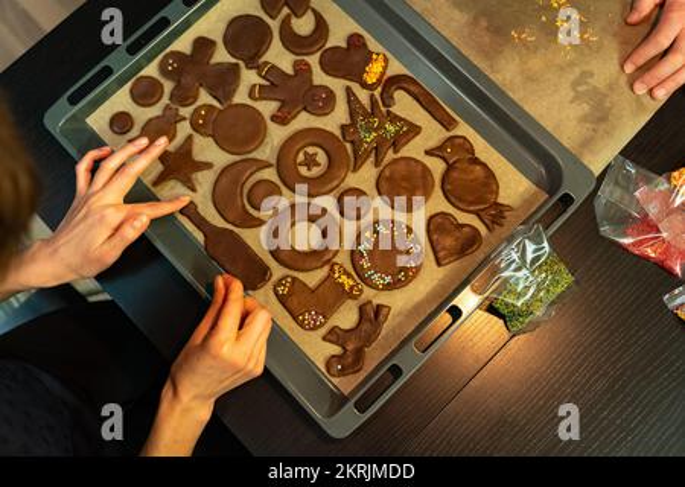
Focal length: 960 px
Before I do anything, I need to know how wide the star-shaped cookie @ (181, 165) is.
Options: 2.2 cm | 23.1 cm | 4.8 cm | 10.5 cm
4.8 cm

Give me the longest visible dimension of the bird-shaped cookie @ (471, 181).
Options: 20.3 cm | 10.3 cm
10.3 cm

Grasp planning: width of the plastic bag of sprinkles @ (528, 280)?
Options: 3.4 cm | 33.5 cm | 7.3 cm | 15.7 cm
7.3 cm

